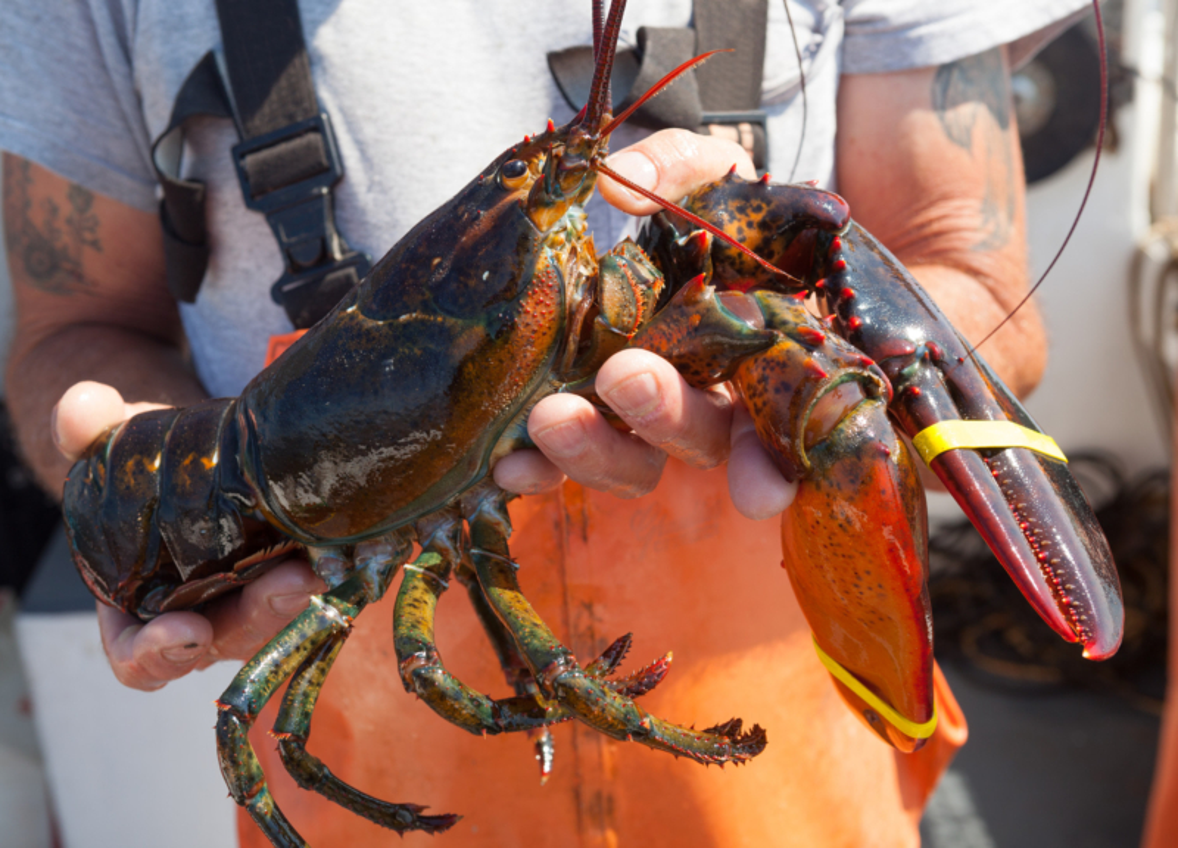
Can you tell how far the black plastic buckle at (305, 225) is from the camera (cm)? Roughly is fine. 45
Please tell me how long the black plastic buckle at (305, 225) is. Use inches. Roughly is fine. 3
